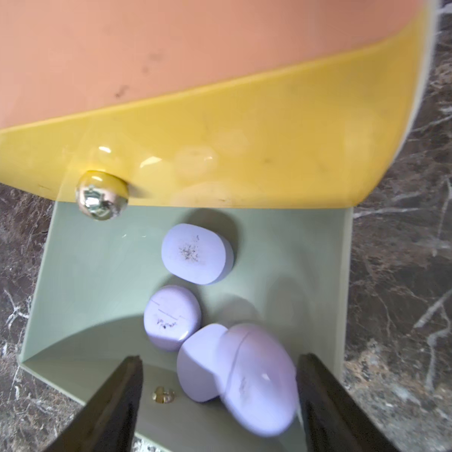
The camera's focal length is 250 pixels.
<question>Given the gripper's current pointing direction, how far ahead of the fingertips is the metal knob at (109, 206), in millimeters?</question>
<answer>30 millimeters.</answer>
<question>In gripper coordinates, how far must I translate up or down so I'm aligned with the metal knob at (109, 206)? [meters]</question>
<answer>0.050 meters up.</answer>
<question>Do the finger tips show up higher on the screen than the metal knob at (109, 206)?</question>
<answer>No.</answer>
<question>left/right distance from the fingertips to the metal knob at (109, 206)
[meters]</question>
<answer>0.043 meters left.</answer>
